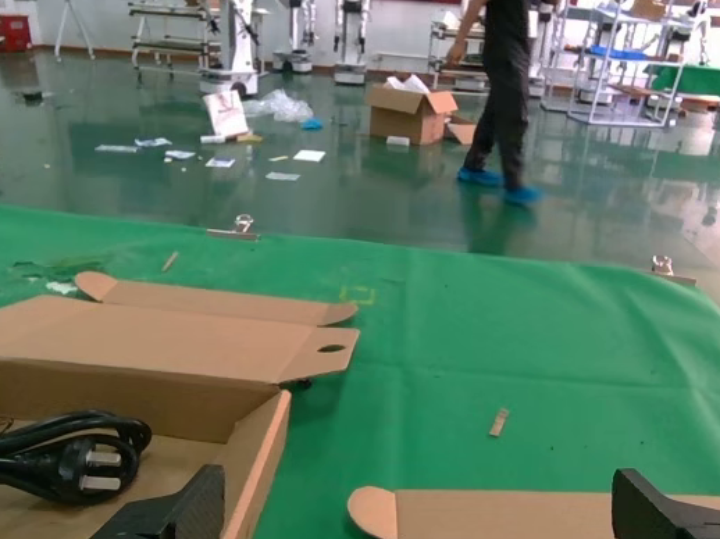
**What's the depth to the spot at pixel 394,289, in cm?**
approximately 66.3 centimeters

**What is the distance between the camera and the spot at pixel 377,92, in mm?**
approximately 3895 millimeters

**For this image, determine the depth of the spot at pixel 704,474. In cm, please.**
approximately 40.5 centimeters

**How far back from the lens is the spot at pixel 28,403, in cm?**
approximately 42.4 centimeters

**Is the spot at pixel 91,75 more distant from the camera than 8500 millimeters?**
no

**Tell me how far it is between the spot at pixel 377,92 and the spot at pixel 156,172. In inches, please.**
approximately 66.5 inches

